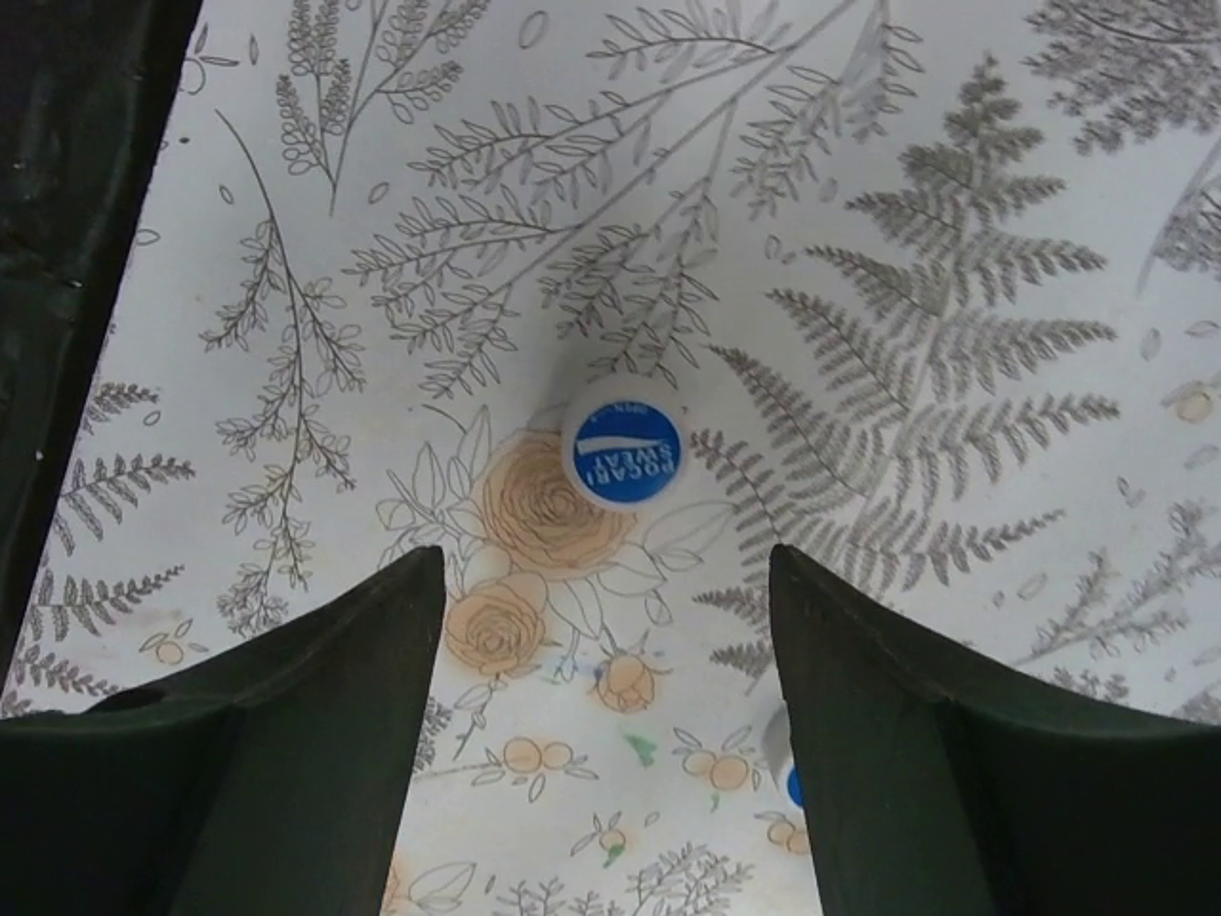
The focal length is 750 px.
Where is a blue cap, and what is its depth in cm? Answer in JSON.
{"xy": [630, 447], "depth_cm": 16.8}
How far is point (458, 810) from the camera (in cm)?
22.5
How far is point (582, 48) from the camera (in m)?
0.155
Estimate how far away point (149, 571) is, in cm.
19.6
